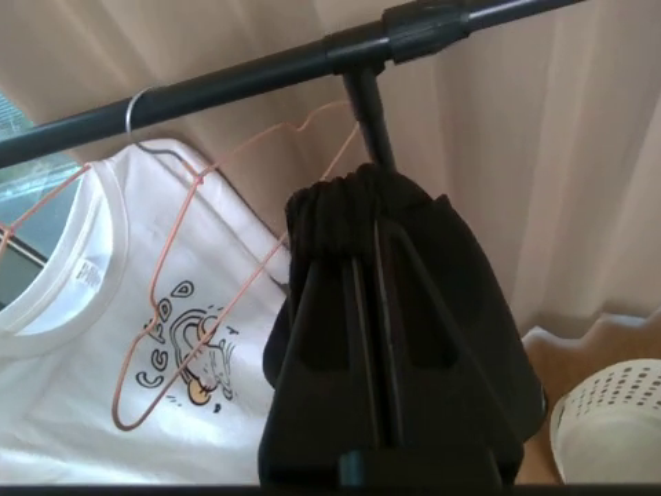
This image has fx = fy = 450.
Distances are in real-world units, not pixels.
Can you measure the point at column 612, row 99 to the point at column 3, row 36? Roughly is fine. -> 731 mm.
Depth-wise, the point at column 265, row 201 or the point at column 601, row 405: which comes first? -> The point at column 265, row 201.
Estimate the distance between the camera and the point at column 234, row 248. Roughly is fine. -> 682 mm.
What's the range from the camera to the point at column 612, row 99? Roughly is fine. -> 592 mm.
